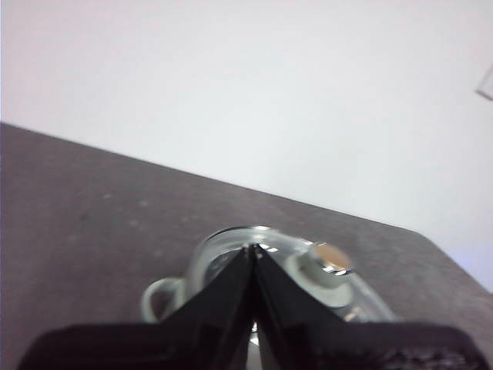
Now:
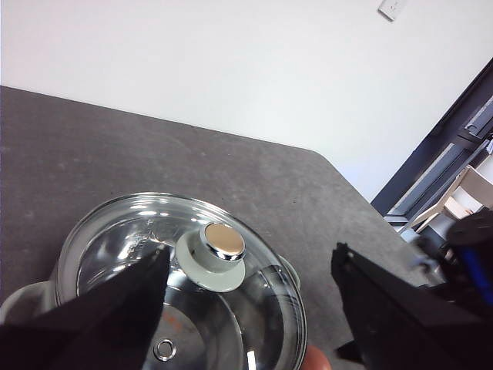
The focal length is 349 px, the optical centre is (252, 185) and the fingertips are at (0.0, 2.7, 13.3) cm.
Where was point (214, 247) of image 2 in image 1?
[322, 262]
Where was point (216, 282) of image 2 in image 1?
[325, 297]
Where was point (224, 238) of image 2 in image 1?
[331, 257]
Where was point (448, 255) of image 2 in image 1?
out of view
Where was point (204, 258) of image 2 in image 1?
[313, 271]
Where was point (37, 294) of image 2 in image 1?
[171, 288]
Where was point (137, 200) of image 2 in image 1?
[250, 233]
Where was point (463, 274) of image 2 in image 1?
out of view
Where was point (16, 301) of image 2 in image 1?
[155, 291]
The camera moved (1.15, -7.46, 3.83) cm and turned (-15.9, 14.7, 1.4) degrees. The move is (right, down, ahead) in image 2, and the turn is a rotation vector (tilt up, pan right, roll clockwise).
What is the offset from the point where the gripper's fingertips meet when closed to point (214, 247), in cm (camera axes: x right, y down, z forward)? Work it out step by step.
Match in image 1: (322, 262)
Lens distortion: small
With the camera's turn undone = (322, 262) rotated by (15.9, -14.7, -1.4) degrees = (231, 162)
Parallax in y = 162 - 247 = -85 px
Pixels from centre = 162 - 185 = -23 px
Depth = (focal length * move down - pixels from centre * move ahead) / parallax = (349 * (-7.46) - (-23) * 3.83) / (-85) = (-2603.54 - (-88.09)) / (-85) = -2515.45 / (-85) = 29.6 cm
Right of the camera = (x - centre x) * depth / focal length = (214 - 252) * 29.6 / 349 = -3.2 cm
Down from the camera = (y - centre y) * depth / focal length = (247 - 185) * 29.6 / 349 = 5.3 cm
From the fingertips = (right, down, depth) - fingertips = (-3.2, 5.3, 29.6) - (0.0, 2.7, 13.3) = (-3.2, 2.6, 16.3) cm
Between the fingers? no
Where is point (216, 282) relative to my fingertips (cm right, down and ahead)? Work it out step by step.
Match in image 1: (325, 297)
Lens distortion: small
With the camera's turn undone = (325, 297) rotated by (15.9, -14.7, -1.4) degrees = (234, 194)
Parallax in y = 194 - 282 = -88 px
Pixels from centre = 194 - 185 = 9 px
Depth = (focal length * move down - pixels from centre * move ahead) / parallax = (349 * (-7.46) - 9 * 3.83) / (-88) = (-2603.54 - 34.47) / (-88) = -2638.01 / (-88) = 30.0 cm
Right of the camera = (x - centre x) * depth / focal length = (216 - 252) * 30.0 / 349 = -3.1 cm
Down from the camera = (y - centre y) * depth / focal length = (282 - 185) * 30.0 / 349 = 8.3 cm
From the fingertips = (right, down, depth) - fingertips = (-3.1, 8.3, 30.0) - (0.0, 2.7, 13.3) = (-3.1, 5.6, 16.7) cm
Between the fingers? no
